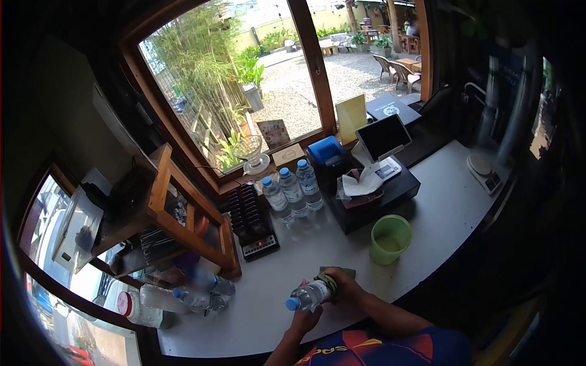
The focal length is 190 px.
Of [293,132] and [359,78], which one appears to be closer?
[293,132]

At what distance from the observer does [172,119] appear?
2.078ft

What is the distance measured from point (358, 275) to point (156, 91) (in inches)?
38.46

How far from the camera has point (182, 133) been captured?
698 mm

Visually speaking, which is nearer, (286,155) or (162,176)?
(162,176)

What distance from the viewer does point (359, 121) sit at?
2.452ft

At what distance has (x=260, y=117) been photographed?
13.150 feet

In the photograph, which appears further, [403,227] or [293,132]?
[293,132]

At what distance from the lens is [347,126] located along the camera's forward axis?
2.444 ft

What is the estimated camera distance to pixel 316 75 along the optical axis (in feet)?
2.38

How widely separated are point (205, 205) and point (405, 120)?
1.04 meters

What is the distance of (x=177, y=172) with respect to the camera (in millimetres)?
572

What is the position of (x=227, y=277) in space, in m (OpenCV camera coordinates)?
(-0.243, 0.381, 0.620)

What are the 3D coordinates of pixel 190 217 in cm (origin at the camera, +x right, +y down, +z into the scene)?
(-33.8, 13.3, 55.5)

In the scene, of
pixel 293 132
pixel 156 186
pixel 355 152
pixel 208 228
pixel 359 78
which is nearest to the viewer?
pixel 156 186

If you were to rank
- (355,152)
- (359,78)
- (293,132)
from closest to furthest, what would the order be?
(355,152) → (293,132) → (359,78)

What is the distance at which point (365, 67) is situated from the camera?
4.56 m

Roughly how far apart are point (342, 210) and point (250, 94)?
12.864 feet

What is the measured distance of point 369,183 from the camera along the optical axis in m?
0.58

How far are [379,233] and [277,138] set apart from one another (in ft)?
2.28

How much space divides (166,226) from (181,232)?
6.7cm

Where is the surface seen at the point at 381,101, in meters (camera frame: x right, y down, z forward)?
(0.583, -0.497, 1.038)

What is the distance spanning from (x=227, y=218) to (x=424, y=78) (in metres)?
1.41
